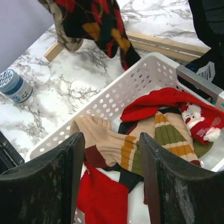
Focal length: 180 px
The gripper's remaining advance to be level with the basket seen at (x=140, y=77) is 0.20 m.
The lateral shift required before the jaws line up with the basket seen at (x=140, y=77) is 0.05 m right.
